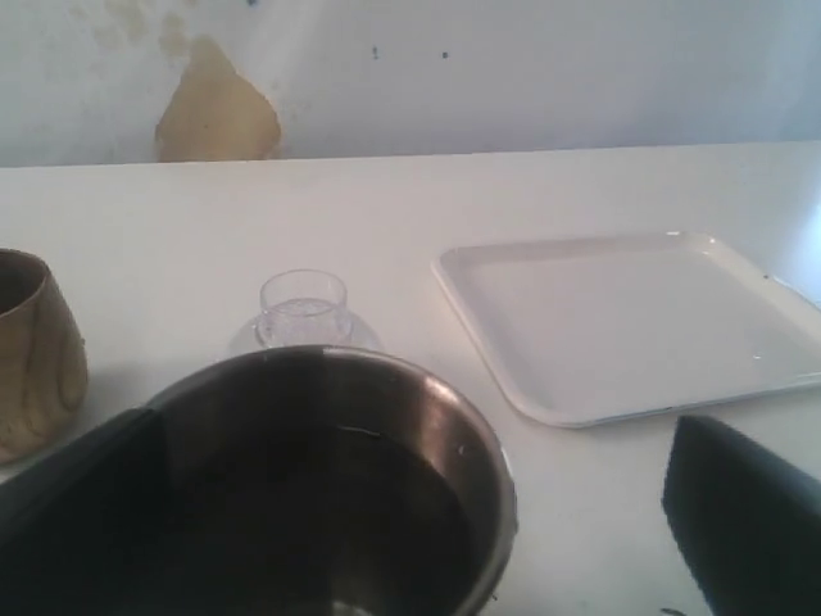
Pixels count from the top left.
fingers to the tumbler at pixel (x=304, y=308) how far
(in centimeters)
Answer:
17.8 cm.
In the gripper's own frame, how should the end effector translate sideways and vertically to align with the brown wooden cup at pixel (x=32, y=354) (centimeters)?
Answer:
15.7 cm to the left / 4.9 cm down.
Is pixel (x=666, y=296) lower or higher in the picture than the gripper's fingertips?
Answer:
Higher.
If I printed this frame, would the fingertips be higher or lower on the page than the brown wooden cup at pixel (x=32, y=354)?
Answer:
Lower.
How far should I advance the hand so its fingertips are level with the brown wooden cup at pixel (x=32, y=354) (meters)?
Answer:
0.135 m.
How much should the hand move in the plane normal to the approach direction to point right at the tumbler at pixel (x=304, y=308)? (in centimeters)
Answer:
5.0 cm to the left / 4.2 cm down.
